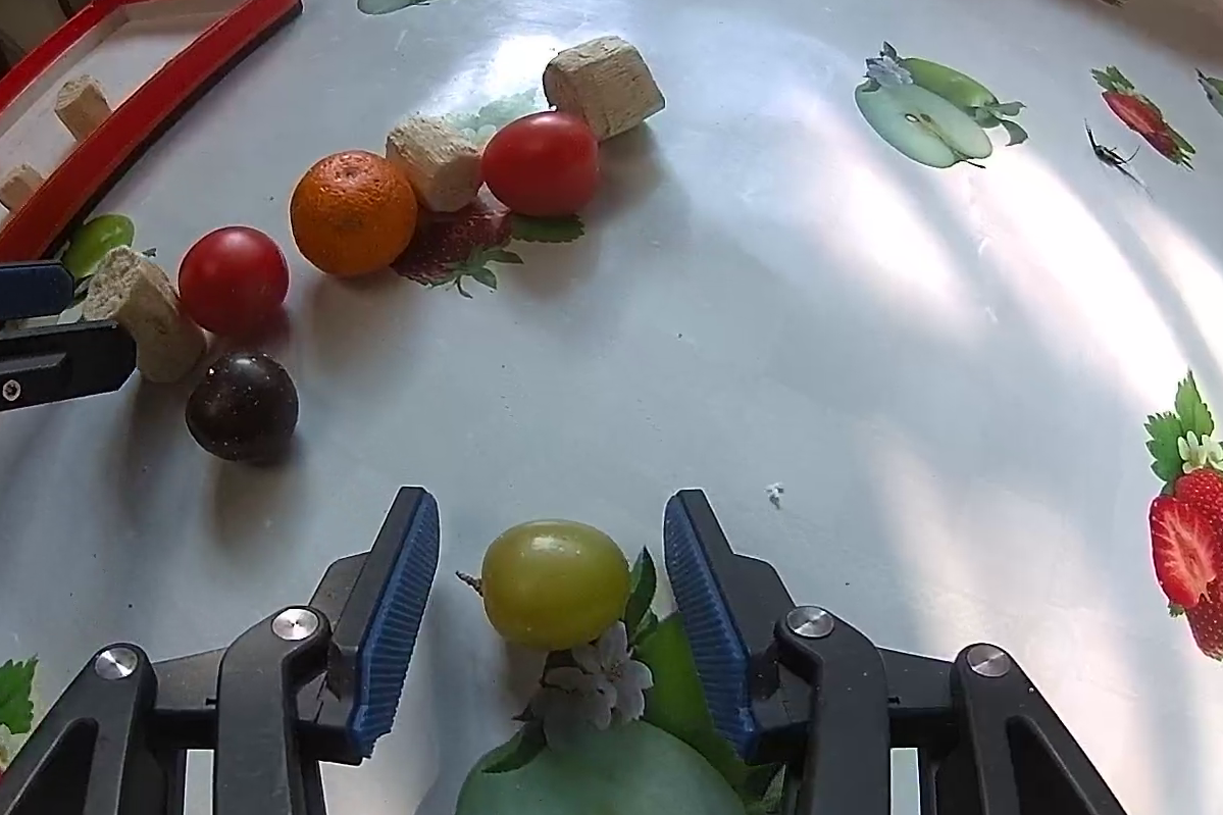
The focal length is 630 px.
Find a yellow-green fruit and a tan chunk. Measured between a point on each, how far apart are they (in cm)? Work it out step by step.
Yellow-green fruit: pixel (551, 576), depth ≈ 10.6 cm
Tan chunk: pixel (431, 153), depth ≈ 17.7 cm
Offset across the image ≈ 10.3 cm
Depth offset = 17.7 − 10.6 = 7.1 cm
Straight-line distance = √(offset across the image² + depth offset²) = √(10.3² + 7.1²) = 12.5 cm
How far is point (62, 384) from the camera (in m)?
0.118
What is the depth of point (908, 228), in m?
0.174
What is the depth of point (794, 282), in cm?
16.6
